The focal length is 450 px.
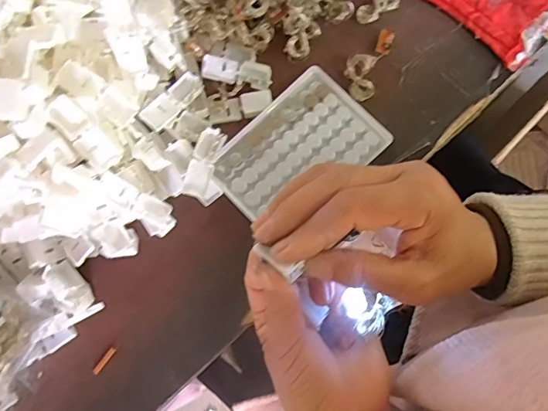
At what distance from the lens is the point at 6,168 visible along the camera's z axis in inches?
12.15

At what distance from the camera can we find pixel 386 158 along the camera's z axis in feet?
1.23

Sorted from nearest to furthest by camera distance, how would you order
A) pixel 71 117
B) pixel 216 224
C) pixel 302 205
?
pixel 302 205 → pixel 71 117 → pixel 216 224

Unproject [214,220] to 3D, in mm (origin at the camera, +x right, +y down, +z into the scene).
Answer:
(-48, 12, 371)

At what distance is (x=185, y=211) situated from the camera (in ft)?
1.24

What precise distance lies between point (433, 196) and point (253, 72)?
0.704 ft

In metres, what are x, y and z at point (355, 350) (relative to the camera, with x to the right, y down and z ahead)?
(0.046, 0.082, 0.253)

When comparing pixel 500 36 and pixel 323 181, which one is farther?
pixel 500 36

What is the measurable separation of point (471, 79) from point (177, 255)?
28.7 centimetres

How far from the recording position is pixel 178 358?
0.36m

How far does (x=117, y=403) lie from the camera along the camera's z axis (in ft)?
1.20

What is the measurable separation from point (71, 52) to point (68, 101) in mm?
44

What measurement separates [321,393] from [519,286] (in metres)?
0.13

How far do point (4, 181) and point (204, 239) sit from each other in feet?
0.46

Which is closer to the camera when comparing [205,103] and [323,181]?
[323,181]

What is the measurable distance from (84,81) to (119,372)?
223mm

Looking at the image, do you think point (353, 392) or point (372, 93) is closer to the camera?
point (353, 392)

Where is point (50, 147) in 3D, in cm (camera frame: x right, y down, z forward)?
(-15.0, -3.9, 31.8)

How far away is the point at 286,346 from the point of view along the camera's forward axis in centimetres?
24.7

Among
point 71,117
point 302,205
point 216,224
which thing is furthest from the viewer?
point 216,224

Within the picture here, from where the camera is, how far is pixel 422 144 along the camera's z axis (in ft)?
1.21

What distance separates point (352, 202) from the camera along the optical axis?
21.6 cm

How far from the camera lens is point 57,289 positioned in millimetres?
350
